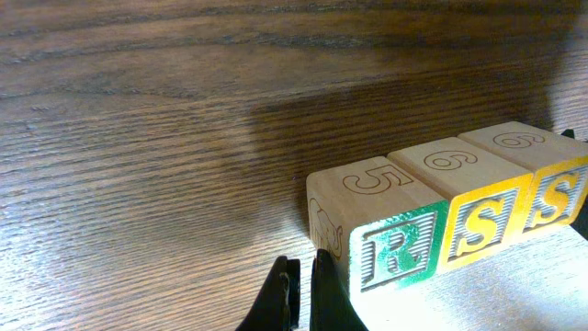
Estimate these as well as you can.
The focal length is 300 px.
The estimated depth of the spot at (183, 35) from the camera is 2.8 inches.
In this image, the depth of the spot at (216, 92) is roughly 3.1 inches.
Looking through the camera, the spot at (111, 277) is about 3.6 inches away.
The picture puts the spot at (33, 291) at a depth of 3.4 inches.
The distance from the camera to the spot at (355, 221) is 3.0 inches.
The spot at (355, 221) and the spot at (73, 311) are 3.7 inches apart.
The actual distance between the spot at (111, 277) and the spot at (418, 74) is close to 4.6 inches.
